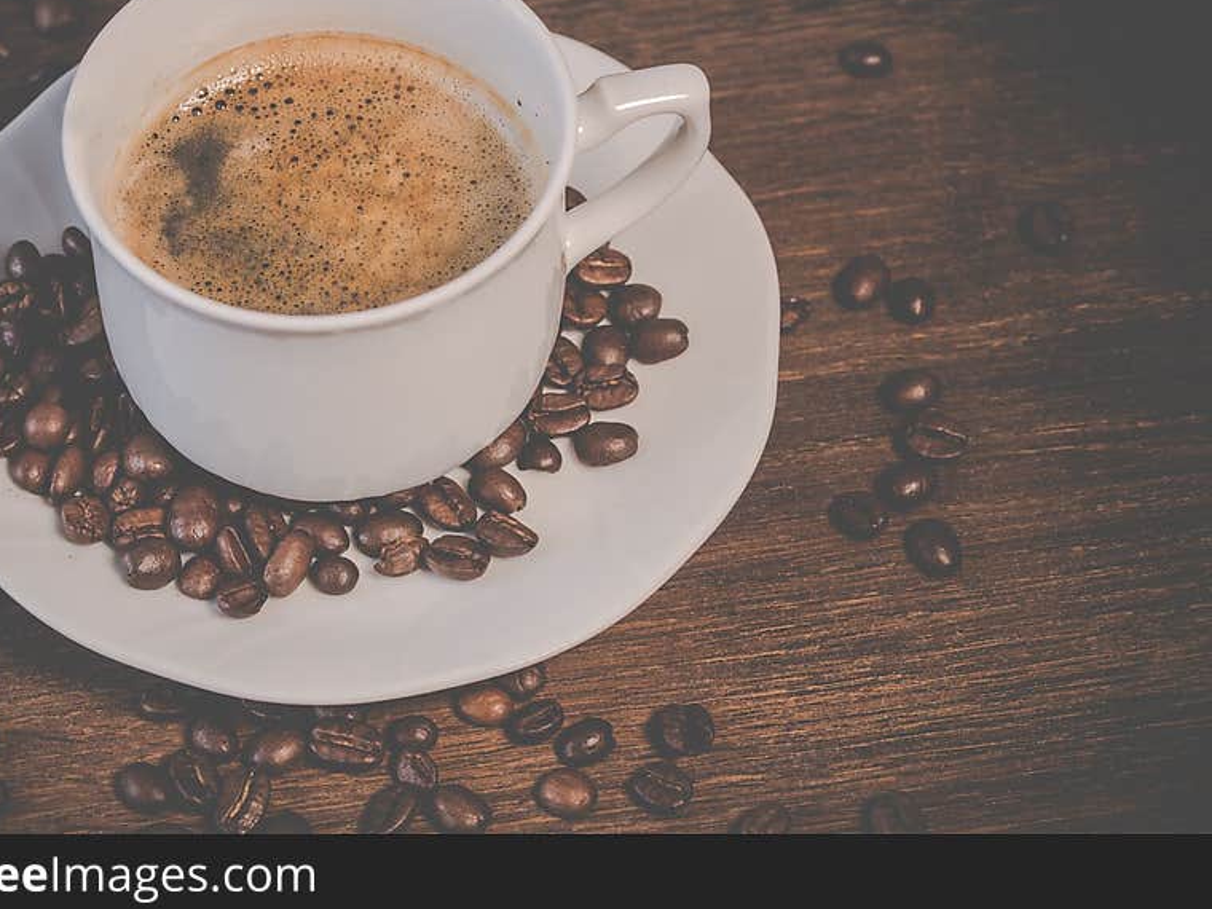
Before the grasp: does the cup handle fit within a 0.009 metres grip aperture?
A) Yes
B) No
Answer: B) No
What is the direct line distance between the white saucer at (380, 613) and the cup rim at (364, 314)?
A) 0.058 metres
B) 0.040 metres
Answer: A) 0.058 metres
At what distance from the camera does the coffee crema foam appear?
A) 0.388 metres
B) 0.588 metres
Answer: A) 0.388 metres
